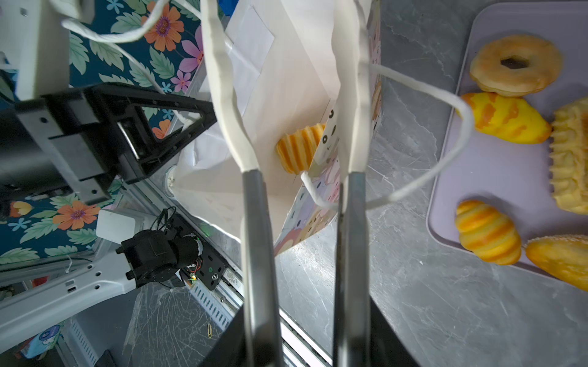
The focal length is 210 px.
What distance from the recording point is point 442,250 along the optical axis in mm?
345

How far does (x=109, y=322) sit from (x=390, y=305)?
0.735m

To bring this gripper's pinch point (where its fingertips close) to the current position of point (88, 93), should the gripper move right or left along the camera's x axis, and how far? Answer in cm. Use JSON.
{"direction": "left", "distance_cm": 13.4}

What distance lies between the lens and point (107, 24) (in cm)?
42.9

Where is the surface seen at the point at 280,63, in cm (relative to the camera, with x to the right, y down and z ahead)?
(-3.1, -12.3, 23.7)

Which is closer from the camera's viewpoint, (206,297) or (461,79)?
(461,79)

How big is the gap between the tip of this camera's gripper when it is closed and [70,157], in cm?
16.1

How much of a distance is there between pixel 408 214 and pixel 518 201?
6.13 inches

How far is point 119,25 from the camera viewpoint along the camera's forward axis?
444 mm

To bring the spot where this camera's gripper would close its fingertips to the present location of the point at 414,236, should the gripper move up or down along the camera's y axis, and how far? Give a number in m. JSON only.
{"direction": "down", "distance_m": 0.047}

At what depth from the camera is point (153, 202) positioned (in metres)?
0.558

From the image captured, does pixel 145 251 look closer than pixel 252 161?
No

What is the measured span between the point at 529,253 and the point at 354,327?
371 millimetres

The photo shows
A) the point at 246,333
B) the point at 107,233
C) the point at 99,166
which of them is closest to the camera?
the point at 246,333

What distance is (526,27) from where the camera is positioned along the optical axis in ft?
1.095

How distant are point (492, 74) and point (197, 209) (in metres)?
0.426

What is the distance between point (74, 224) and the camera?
553 mm

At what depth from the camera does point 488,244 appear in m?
0.283

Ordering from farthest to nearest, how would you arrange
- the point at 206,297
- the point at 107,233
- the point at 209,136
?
1. the point at 107,233
2. the point at 206,297
3. the point at 209,136

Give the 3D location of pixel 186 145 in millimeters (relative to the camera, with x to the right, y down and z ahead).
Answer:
(-108, -26, 182)

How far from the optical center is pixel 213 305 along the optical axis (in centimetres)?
46.7

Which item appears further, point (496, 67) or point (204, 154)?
point (496, 67)

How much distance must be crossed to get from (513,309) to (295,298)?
35.4cm

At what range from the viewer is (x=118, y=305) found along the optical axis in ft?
1.830

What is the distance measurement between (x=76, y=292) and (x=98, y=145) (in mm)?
310

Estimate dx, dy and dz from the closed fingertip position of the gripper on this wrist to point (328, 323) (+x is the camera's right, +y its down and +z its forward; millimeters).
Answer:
(39, 211, 298)

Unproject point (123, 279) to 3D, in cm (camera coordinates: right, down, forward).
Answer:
(-29.9, 15.6, 33.3)
